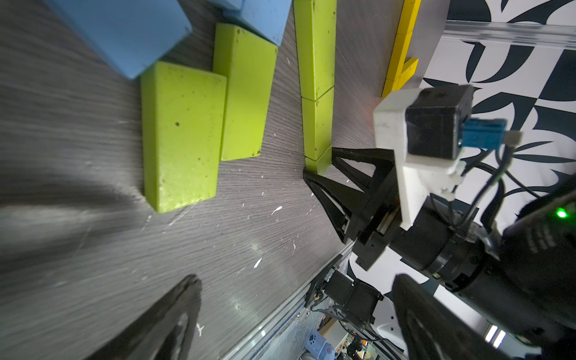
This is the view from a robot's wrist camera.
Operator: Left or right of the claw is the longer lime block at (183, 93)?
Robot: Left.
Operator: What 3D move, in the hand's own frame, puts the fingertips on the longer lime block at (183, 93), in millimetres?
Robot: 45 millimetres left, 78 millimetres up, 24 millimetres forward.
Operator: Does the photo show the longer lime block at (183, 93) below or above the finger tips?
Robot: Above.
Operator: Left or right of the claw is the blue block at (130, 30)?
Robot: Left.
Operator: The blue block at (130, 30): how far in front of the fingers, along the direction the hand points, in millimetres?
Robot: About 13 millimetres.
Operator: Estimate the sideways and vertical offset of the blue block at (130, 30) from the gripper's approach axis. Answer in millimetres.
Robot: 51 millimetres left, 97 millimetres up.
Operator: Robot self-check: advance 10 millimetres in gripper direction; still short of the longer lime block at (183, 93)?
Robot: Yes.
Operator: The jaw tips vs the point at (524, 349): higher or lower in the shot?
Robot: Higher.
